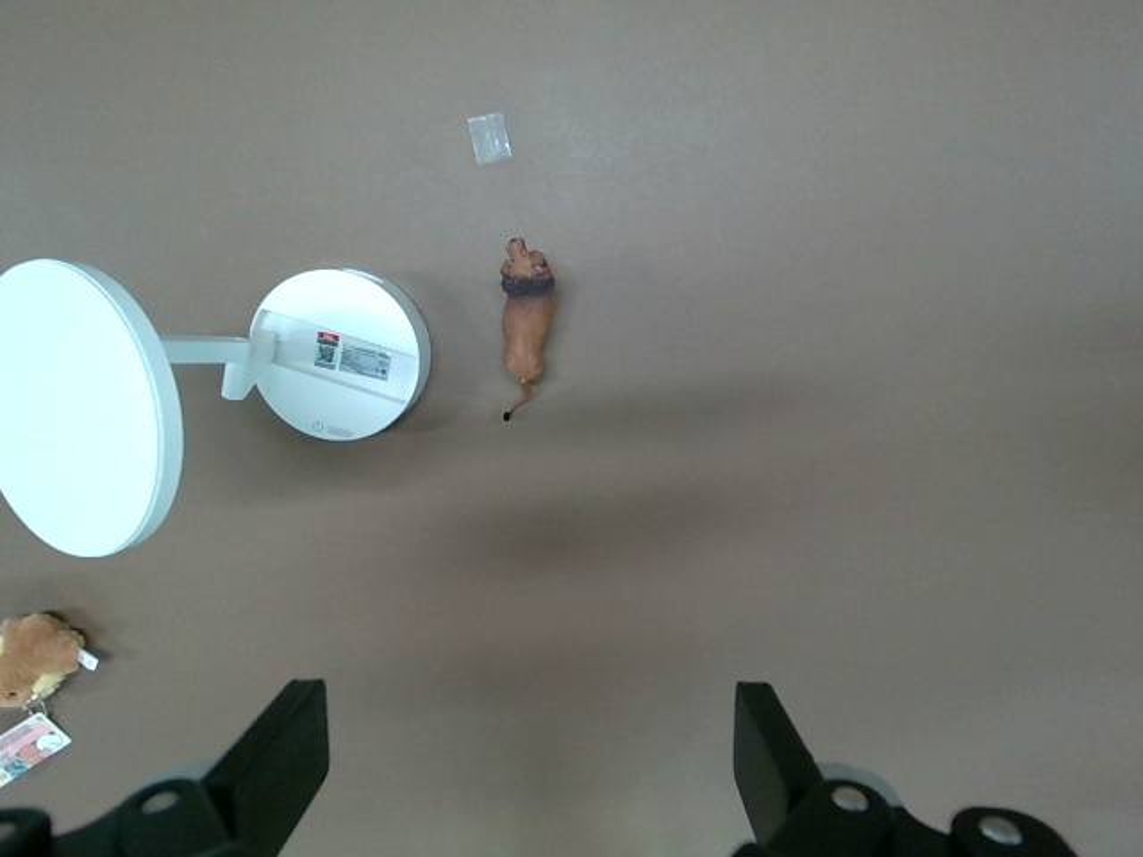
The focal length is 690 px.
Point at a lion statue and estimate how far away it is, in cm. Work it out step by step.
Location: (522, 327)
Edges: (502, 327), (550, 326)
Span in the image = √((550 − 502)² + (327 − 326)²) = 48 px
Real span ≈ 3.2 cm
Depth = focal length × real span / span in the image = 690 × 3.2 / 48 = 46.0 cm
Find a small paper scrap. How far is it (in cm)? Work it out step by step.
Location: (488, 136)
Edges: (484, 115), (494, 161)
Span in the image = √((494 − 484)² + (161 − 115)²) = 47 px
Real span ≈ 3.0 cm
Depth = focal length × real span / span in the image = 690 × 3.0 / 47 = 44.0 cm
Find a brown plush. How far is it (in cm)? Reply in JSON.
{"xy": [34, 652], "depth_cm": 53.3}
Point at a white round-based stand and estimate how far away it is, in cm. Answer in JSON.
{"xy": [338, 354], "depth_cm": 47.3}
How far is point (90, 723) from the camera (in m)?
0.58
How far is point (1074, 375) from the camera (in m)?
0.51
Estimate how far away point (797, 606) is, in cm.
55.1
